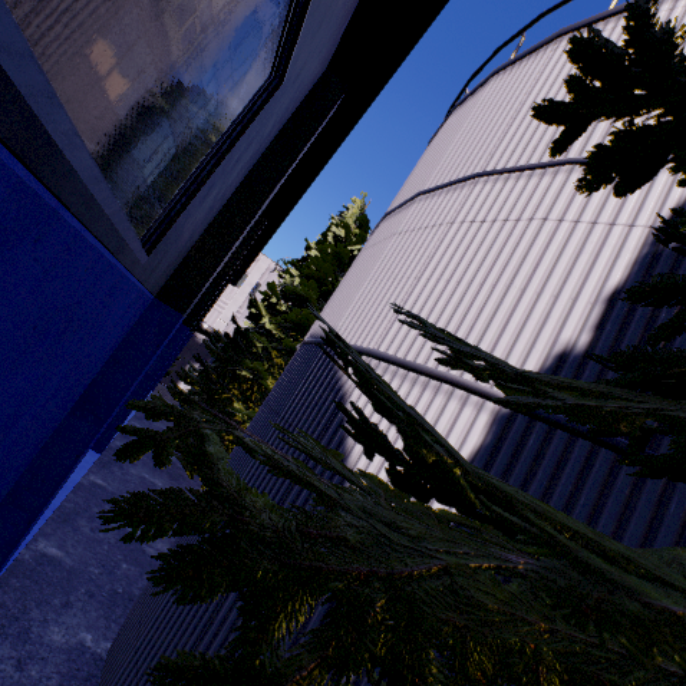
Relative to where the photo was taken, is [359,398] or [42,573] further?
[42,573]

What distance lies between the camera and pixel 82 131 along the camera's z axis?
2.23m

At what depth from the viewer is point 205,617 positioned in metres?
5.67

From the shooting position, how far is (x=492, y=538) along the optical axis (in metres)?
1.69

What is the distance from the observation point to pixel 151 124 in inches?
115

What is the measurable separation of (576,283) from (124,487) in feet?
47.5

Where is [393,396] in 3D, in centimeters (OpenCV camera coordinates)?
(13, 13, 110)

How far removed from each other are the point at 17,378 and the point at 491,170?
5.97 metres

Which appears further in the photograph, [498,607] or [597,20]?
[597,20]

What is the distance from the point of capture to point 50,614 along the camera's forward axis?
7941mm

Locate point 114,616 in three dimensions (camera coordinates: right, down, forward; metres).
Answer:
(-4.06, 4.86, 8.78)

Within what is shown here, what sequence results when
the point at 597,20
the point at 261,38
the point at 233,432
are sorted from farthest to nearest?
the point at 597,20
the point at 261,38
the point at 233,432

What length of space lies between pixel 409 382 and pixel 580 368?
1851mm

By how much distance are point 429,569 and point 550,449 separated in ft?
10.4

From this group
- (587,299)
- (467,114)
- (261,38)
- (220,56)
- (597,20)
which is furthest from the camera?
(467,114)

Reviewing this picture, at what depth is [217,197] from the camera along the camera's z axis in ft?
20.8

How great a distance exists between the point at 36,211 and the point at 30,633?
25.9ft

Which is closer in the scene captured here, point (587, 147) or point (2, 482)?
point (587, 147)

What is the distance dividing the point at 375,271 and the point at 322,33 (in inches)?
135

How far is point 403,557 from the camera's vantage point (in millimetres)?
1245

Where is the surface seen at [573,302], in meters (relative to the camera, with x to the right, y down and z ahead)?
(2.32, -0.42, 4.47)

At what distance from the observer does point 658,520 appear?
3.36m

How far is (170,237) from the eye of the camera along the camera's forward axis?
516cm
